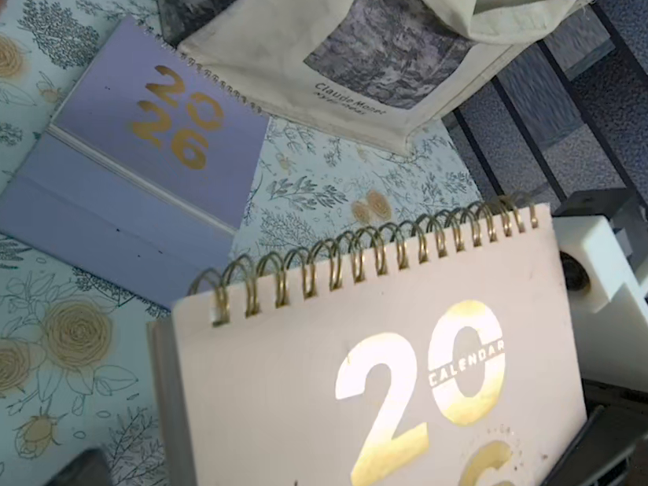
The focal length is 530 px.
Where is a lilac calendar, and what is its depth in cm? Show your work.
Position in the image: (126, 195)
Edge pixels: (53, 118), (232, 239)
Apparent size = √((232 - 53)² + (239 - 118)²) = 216 px
Real size ≈ 15.2 cm
Distance from the camera = focal length × real size / apparent size = 530 × 15.2 / 216 = 37.3 cm
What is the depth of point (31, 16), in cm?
41.1
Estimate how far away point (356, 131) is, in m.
0.650
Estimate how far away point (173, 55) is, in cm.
47.1
